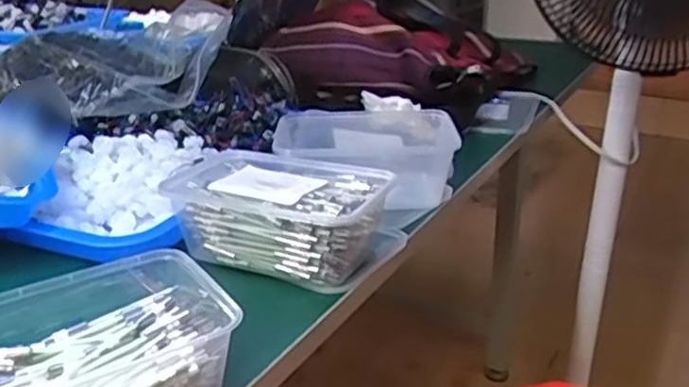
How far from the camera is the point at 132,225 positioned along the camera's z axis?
60.9 cm

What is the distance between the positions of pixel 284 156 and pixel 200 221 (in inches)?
4.13

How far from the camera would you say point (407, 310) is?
146.5 centimetres

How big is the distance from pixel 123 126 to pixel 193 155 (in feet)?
0.54

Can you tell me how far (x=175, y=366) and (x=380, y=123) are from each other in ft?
1.44

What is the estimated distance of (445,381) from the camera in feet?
4.72

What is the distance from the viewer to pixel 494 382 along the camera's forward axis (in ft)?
4.74

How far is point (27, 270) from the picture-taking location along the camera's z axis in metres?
0.59

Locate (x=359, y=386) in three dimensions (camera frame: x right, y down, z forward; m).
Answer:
(0.030, 0.399, 1.439)

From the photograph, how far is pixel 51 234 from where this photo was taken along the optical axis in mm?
558

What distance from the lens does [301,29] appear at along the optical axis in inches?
37.27

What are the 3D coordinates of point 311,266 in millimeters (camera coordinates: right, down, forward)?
(-24, 55, 519)

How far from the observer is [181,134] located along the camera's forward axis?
75.0 cm

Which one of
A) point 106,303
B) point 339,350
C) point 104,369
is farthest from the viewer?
point 339,350

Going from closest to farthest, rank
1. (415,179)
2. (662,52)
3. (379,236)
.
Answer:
(379,236), (415,179), (662,52)

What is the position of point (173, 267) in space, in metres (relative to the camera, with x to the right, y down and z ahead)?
(-0.112, 0.049, 0.454)

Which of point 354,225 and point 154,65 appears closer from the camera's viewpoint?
point 354,225

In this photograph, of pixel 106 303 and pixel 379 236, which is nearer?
pixel 106 303

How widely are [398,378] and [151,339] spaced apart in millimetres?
1123

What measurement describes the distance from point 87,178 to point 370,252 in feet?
0.92

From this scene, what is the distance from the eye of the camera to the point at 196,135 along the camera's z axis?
731mm

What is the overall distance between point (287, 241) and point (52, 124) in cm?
41.4

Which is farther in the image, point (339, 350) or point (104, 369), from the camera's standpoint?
point (339, 350)
